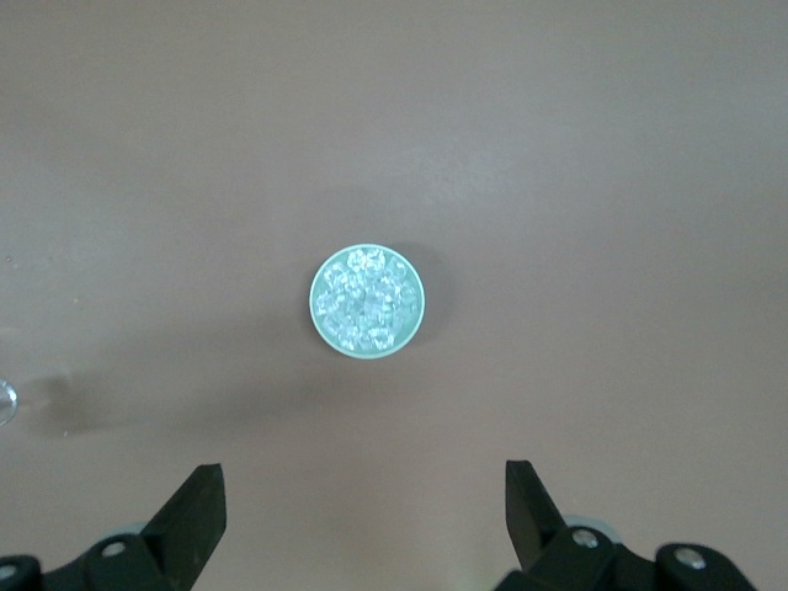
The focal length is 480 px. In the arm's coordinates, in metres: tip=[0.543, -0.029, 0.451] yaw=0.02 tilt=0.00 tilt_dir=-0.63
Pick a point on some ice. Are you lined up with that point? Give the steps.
Ice: pixel (366, 301)
Where the gripper would land: (383, 306)
Offset right in the picture ≈ -0.021 m
Offset up in the picture ≈ 0.007 m
Picture right, in the arm's axes = (cos(yaw), sin(yaw)) = (cos(0.02), sin(0.02)) = (1.000, 0.020)
Picture up, in the arm's axes = (-sin(yaw), cos(yaw)) = (-0.020, 1.000)
Move = offset right · picture right + offset up · picture up = -0.021 · (1.000, 0.020) + 0.007 · (-0.020, 1.000) = (-0.021, 0.007) m
Target = tip + move = (0.543, -0.029) + (-0.021, 0.007) = (0.522, -0.022) m
Length of the move = √((-0.021)² + 0.007²) = 0.022 m
Lined up (within 0.02 m)? 0.022 ≥ 0.02, so no
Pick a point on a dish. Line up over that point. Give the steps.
Dish: pixel (317, 323)
Where the gripper would land: (383, 306)
Offset right in the picture ≈ -0.079 m
Offset up in the picture ≈ -0.016 m
Picture right, in the arm's axes = (cos(yaw), sin(yaw)) = (cos(0.02), sin(0.02)) = (1.000, 0.020)
Picture up, in the arm's axes = (-sin(yaw), cos(yaw)) = (-0.020, 1.000)
Move = offset right · picture right + offset up · picture up = -0.079 · (1.000, 0.020) + (-0.016) · (-0.020, 1.000) = (-0.079, -0.018) m
Target = tip + move = (0.543, -0.029) + (-0.079, -0.018) = (0.464, -0.047) m
Length of the move = √((-0.079)² + (-0.018)²) = 0.081 m
Lined up before the move (within 0.02 m)? 0.081 ≥ 0.02, so no
